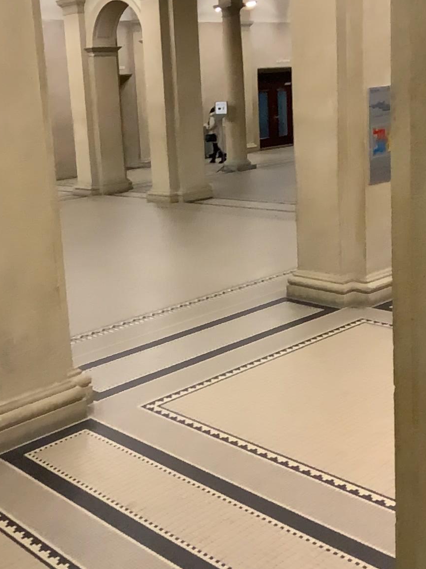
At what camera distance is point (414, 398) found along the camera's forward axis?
268 centimetres

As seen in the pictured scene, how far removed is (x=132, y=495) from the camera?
435cm

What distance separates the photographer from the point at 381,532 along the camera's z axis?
3908 mm

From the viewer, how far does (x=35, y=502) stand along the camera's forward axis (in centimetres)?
429

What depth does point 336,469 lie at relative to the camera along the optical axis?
4544 mm

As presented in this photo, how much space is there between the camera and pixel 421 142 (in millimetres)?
2365

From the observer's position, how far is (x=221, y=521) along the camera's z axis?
13.4ft

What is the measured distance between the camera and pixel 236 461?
4.66m
